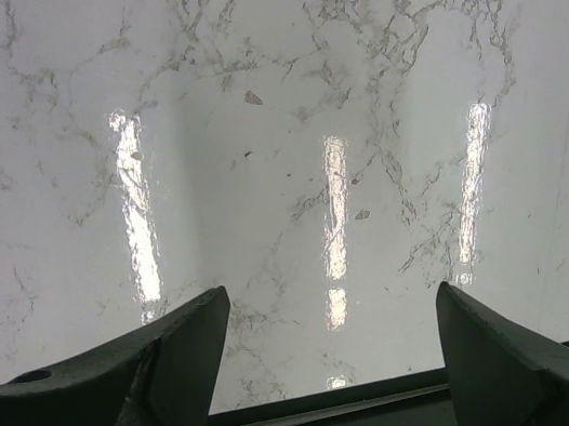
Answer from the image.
remaining stroke from the fingertips to the bare marble at (x=329, y=178): 13 centimeters.
